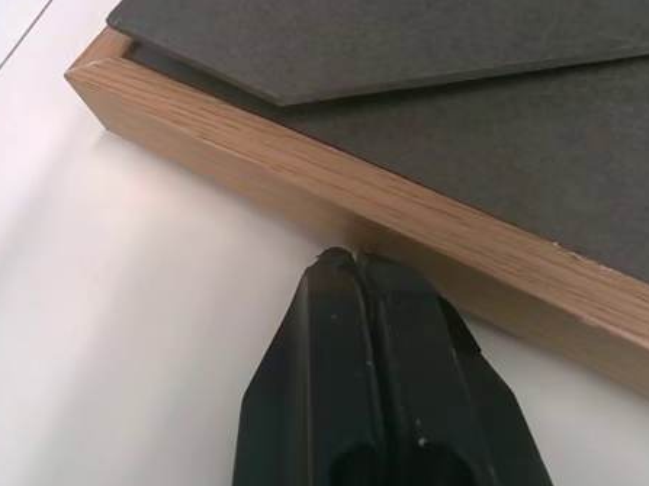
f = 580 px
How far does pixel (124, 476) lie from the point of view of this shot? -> Pixel (124, 476) sits about 9.7 cm away.
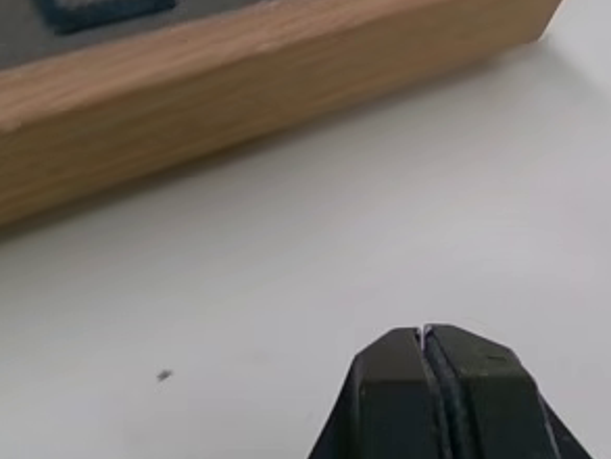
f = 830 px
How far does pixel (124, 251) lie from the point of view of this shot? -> Pixel (124, 251) sits about 13.4 cm away.
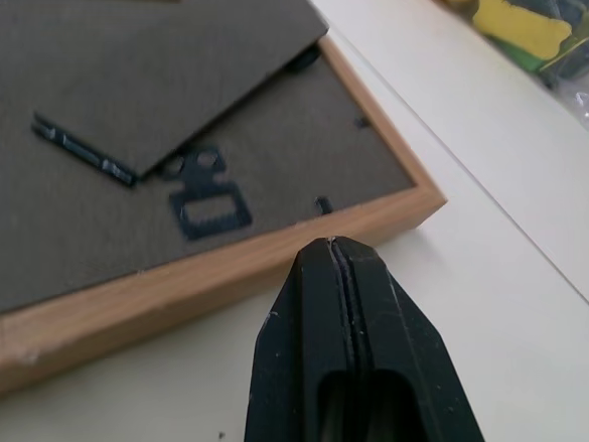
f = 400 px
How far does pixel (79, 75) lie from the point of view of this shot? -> Pixel (79, 75) sits about 11.9 cm away.
